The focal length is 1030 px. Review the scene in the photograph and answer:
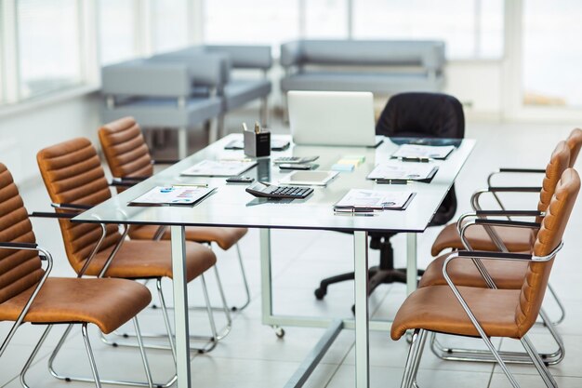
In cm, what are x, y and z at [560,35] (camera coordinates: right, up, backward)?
(289, 170, -1103)

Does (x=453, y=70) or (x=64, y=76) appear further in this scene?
(x=453, y=70)

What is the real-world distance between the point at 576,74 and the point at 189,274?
25.5 feet

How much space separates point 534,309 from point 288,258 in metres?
2.87

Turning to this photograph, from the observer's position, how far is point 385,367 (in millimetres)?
4359

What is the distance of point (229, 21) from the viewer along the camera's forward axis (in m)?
12.2

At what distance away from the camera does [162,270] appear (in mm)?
4262

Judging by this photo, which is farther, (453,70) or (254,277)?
(453,70)

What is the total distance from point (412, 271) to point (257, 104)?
752 cm

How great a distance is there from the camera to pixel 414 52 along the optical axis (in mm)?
10883

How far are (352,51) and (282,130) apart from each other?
4.02ft

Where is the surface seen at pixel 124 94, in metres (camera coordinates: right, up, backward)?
(-1.46, 0.87, -8.96)

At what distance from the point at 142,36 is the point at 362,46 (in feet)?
7.72

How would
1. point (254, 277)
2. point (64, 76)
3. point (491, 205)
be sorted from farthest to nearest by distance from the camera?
point (64, 76) → point (491, 205) → point (254, 277)

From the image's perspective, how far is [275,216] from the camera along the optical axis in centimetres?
364

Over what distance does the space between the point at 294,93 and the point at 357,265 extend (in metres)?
1.56

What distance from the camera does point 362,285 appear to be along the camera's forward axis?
3.58 meters

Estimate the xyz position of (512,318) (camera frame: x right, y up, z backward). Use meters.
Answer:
(0.74, -0.42, -3.45)

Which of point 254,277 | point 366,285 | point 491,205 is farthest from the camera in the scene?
point 491,205

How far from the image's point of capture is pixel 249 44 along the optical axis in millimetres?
11945

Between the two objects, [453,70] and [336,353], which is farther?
[453,70]

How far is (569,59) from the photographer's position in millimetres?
11047

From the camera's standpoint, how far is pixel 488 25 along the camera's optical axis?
11.3m
